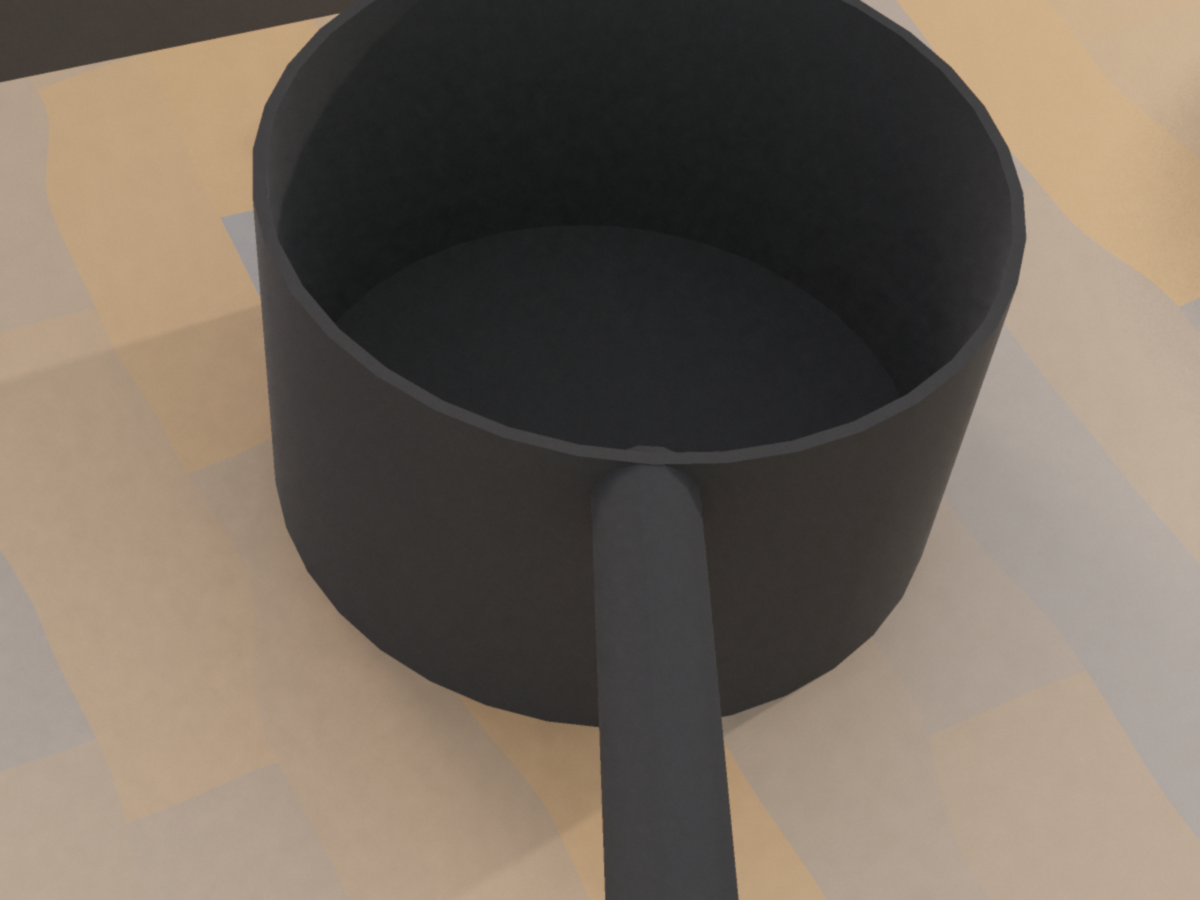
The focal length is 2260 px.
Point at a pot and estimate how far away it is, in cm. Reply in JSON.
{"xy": [626, 312], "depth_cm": 59.5}
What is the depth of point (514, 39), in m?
0.564
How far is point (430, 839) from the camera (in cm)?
49.0
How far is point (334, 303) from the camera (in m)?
0.578
